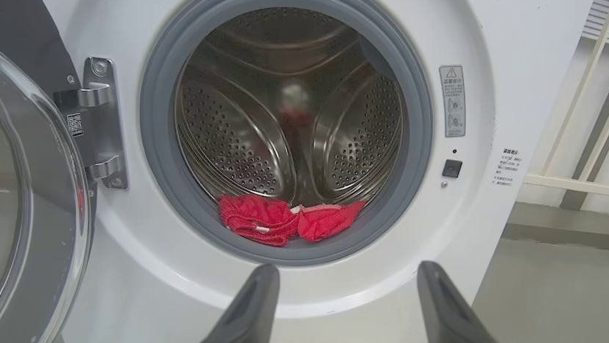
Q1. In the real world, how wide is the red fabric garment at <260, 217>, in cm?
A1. 11.0

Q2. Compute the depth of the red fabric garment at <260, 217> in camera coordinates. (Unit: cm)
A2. 52.0

